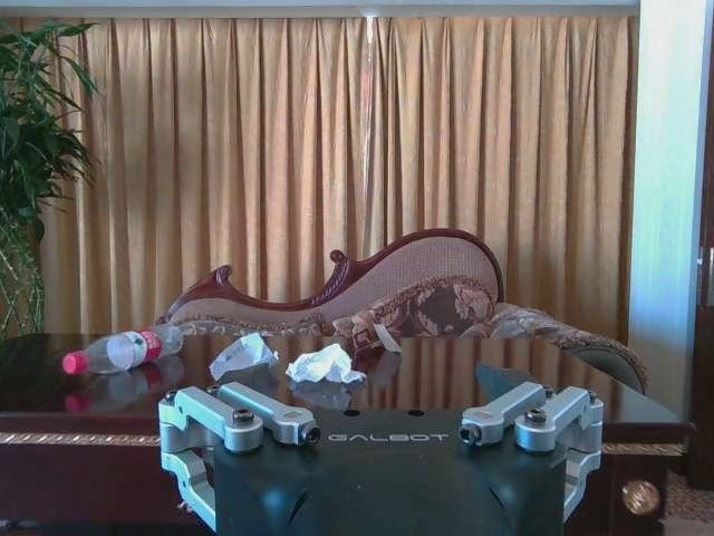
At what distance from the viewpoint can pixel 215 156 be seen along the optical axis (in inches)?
105.23

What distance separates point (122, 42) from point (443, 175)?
2.109 meters

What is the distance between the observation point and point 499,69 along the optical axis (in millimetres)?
2633

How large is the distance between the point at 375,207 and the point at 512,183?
0.860m

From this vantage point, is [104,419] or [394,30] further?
[394,30]

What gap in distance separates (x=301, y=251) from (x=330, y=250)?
18.7 cm

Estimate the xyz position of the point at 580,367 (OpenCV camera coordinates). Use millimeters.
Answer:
(406, 173, 770)

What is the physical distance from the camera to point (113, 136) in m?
2.662

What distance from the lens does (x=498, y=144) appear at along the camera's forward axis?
265.3 centimetres

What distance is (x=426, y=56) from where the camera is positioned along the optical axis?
2.643m

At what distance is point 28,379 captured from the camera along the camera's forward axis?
680mm

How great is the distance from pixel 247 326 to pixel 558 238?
192.4 cm

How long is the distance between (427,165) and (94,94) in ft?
6.814

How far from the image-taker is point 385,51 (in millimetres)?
2630

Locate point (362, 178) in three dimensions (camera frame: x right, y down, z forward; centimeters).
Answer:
(6.1, -55.9, 265.2)

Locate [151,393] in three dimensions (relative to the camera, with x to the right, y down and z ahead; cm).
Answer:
(-28.8, 17.7, 62.3)

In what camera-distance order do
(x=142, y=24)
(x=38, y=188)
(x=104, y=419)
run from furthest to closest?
(x=142, y=24), (x=38, y=188), (x=104, y=419)

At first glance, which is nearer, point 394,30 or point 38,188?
point 38,188

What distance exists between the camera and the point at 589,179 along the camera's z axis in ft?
8.747

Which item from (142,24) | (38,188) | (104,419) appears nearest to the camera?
(104,419)

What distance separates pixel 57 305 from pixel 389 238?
6.999ft

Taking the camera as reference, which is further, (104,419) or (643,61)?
(643,61)

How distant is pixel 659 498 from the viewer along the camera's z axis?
545mm
